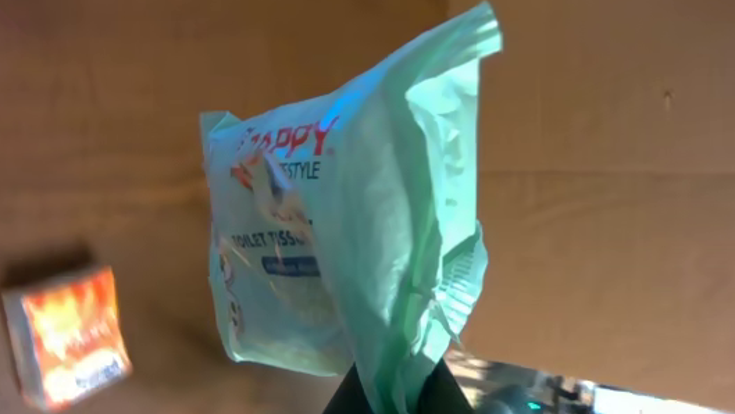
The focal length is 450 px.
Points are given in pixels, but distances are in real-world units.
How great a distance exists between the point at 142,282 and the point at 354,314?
0.318m

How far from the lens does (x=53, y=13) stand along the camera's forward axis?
0.960 feet

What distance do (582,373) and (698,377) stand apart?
19.0 centimetres

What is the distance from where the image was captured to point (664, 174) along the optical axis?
2.254 ft

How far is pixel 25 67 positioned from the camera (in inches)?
11.07

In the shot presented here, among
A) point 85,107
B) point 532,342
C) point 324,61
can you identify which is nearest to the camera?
point 85,107

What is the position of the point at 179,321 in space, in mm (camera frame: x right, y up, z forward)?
(-155, -95, 379)

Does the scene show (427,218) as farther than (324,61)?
No

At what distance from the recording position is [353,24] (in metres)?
0.569

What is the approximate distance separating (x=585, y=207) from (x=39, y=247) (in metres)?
0.755

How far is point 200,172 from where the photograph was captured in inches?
15.33

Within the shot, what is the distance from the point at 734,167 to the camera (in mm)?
633

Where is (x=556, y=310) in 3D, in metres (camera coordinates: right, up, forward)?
(0.363, -0.198, 0.842)

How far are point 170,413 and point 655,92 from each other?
753 millimetres

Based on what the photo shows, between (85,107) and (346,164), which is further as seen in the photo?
(85,107)

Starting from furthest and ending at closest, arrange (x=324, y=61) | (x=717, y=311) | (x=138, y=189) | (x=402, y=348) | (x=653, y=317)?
(x=653, y=317) > (x=717, y=311) > (x=324, y=61) > (x=138, y=189) > (x=402, y=348)

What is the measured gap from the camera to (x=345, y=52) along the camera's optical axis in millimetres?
558

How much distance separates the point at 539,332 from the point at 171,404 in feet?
2.336

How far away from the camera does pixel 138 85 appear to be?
0.340 meters

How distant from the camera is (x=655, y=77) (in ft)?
2.173

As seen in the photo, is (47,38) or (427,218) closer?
(427,218)

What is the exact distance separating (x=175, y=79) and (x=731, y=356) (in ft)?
2.899

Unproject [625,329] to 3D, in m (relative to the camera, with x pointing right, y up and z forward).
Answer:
(0.464, -0.221, 0.779)
